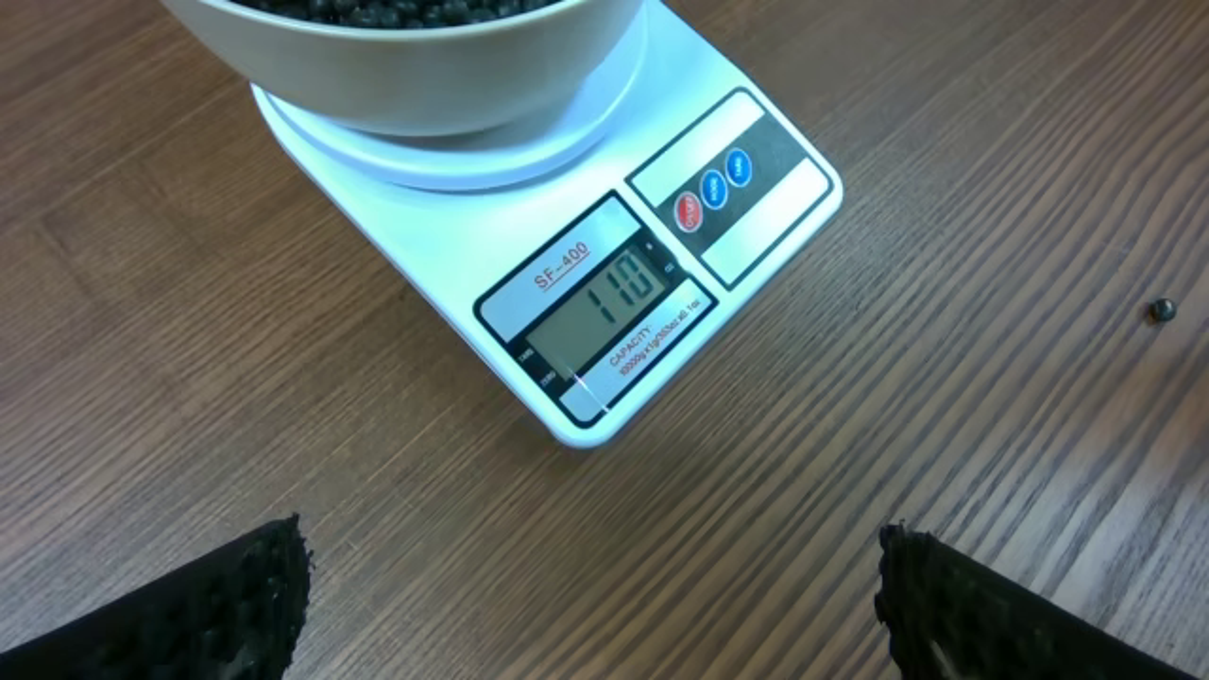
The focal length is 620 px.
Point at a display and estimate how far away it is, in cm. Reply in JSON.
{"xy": [628, 286], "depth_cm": 21.3}
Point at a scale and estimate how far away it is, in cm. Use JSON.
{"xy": [586, 227], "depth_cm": 21.4}
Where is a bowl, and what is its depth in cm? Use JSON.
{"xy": [422, 82], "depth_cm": 14.6}
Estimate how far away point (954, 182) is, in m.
0.27
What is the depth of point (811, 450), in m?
0.23
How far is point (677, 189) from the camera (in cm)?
22.5
